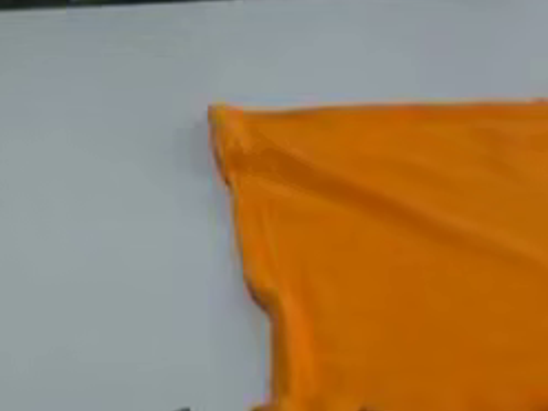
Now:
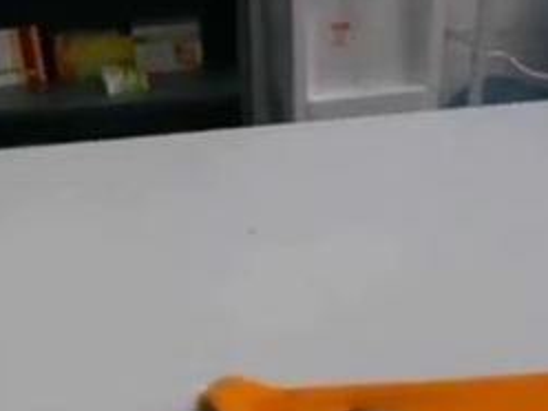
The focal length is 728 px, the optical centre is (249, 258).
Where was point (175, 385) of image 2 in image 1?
[191, 110]
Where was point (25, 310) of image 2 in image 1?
[104, 83]
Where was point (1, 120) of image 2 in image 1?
out of view
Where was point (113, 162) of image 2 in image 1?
[133, 18]
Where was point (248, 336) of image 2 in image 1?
[225, 94]
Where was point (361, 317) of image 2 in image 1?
[282, 87]
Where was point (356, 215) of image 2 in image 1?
[281, 46]
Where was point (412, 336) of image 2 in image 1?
[307, 94]
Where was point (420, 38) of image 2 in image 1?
out of view
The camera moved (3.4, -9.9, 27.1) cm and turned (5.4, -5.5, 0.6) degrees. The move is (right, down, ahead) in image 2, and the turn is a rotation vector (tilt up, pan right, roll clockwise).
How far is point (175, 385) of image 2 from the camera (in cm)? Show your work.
Match in image 1: (191, 110)
Lens distortion: small
Without the rotation = (191, 110) rotated by (-5.4, 5.5, -0.6) degrees = (260, 181)
Disparity in y = 181 - 385 = -204 px
Pixels from centre = 181 - 258 = -77 px
Depth = (focal length * move down - pixels from centre * move ahead) / disparity = (728 * (-9.9) - (-77) * 27.1) / (-204) = (-7207.2 - (-2086.7)) / (-204) = -5120.5 / (-204) = 25.1 cm
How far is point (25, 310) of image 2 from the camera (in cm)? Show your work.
Match in image 1: (104, 83)
Lens distortion: small
Without the rotation = (104, 83) rotated by (-5.4, 5.5, -0.6) degrees = (176, 157)
Disparity in y = 157 - 310 = -153 px
Pixels from centre = 157 - 258 = -101 px
Depth = (focal length * move down - pixels from centre * move ahead) / disparity = (728 * (-9.9) - (-101) * 27.1) / (-153) = (-7207.2 - (-2737.1)) / (-153) = -4470.1 / (-153) = 29.2 cm
